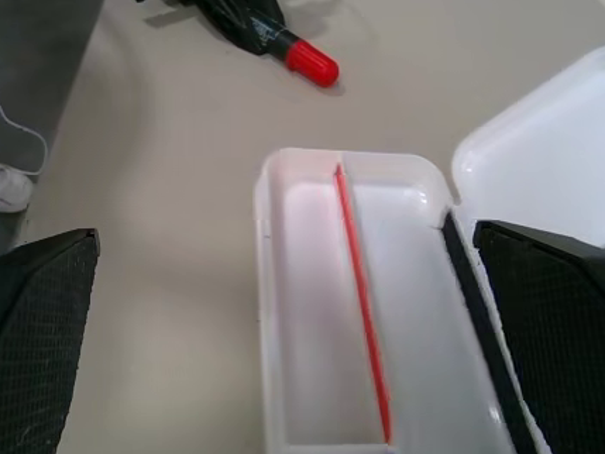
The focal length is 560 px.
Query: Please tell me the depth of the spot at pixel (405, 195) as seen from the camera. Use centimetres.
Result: Approx. 27.6 cm.
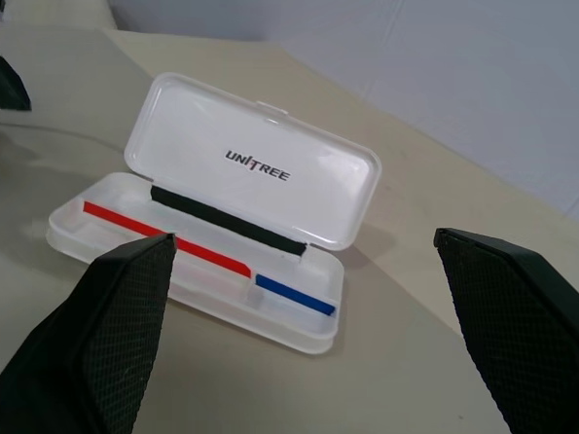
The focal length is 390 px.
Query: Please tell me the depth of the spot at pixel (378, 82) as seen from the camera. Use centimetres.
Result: Approx. 72.9 cm.
